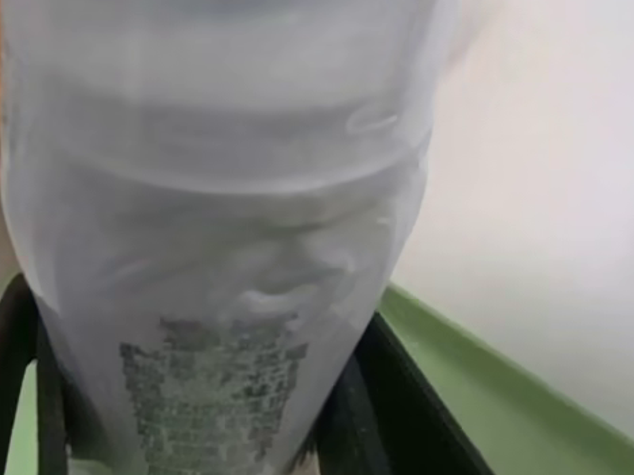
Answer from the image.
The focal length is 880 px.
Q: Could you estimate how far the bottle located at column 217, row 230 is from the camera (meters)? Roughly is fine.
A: ~0.10 meters
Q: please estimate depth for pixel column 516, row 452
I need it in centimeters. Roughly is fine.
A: ~29 centimeters
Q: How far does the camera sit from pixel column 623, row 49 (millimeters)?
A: ~447 millimeters
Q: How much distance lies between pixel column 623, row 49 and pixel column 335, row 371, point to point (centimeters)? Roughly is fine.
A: ~36 centimeters
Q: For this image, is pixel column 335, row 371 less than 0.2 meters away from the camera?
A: yes
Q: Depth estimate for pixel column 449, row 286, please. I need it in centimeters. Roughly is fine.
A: ~33 centimeters
